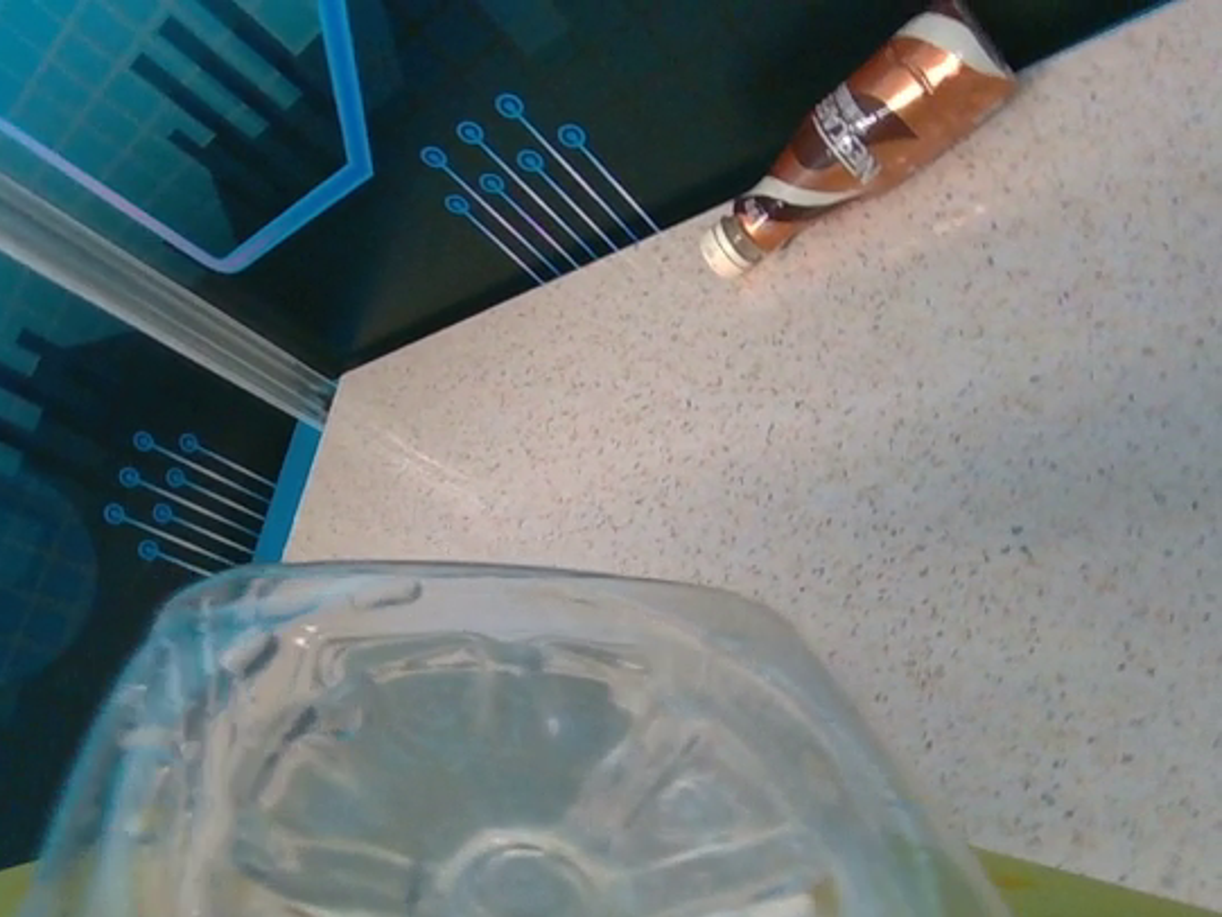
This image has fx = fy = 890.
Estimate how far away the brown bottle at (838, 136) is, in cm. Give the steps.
Physical span ≈ 5.5 cm
Opposite edges: (814, 106), (881, 191)
Apparent span = √((881 − 814)² + (191 − 106)²) = 108 px
Distance from the camera = focal length × physical span ÷ apparent span = 890 × 5.5 ÷ 108 = 45.3 cm
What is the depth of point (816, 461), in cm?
43.1
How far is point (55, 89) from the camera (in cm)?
62.1
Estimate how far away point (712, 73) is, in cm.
49.5
